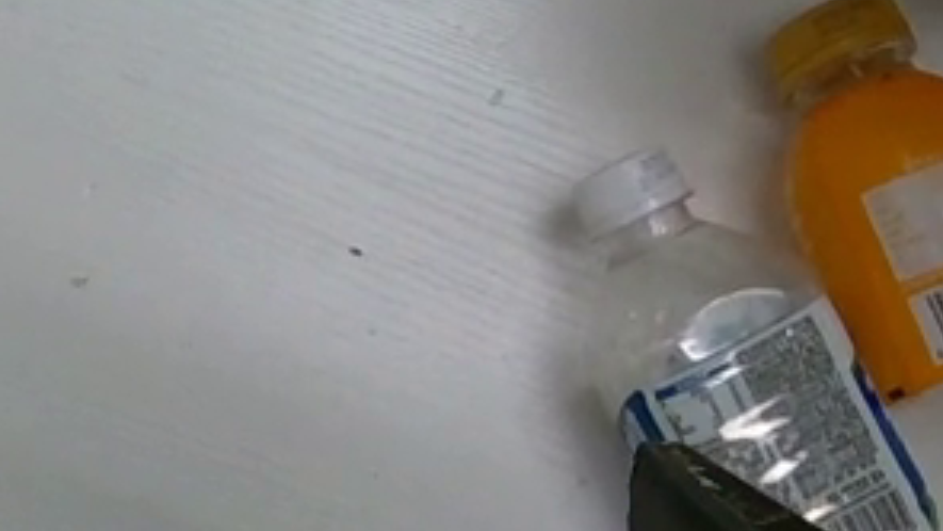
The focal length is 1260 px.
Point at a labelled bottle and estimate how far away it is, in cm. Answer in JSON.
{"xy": [720, 353], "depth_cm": 33.3}
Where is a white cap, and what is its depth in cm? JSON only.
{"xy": [644, 183], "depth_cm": 34.9}
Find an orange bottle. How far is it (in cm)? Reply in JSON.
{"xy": [928, 235], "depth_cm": 33.2}
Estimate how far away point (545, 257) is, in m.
0.40
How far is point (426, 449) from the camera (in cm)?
39.4
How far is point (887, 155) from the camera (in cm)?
34.0
